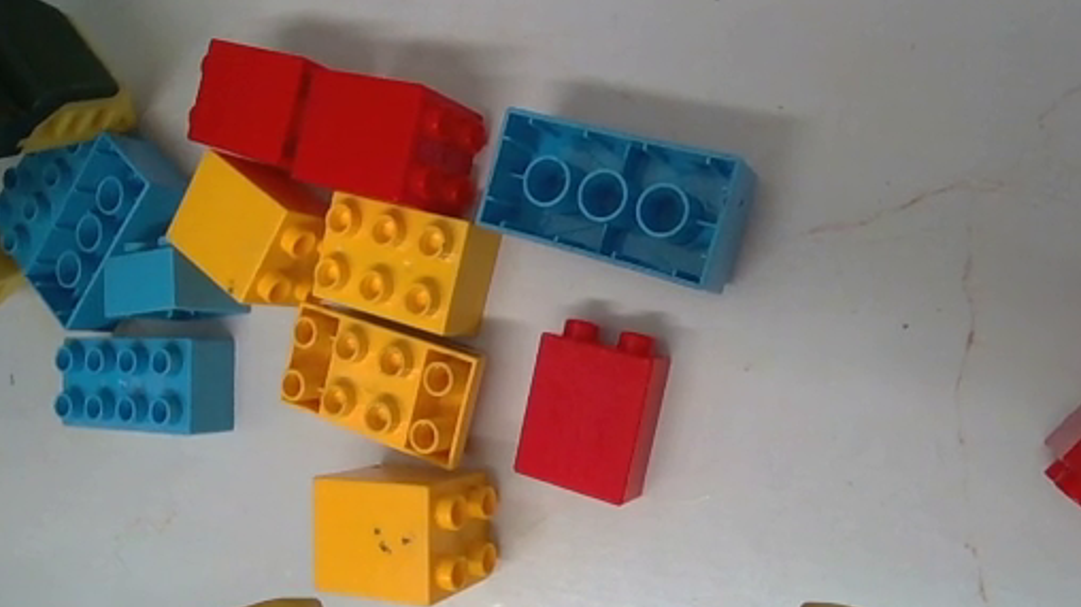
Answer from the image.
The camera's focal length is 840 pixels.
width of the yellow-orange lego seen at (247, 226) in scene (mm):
44
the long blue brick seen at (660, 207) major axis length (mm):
65
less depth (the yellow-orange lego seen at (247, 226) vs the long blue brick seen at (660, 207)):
long blue brick
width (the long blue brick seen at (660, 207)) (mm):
32
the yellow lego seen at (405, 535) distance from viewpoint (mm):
218
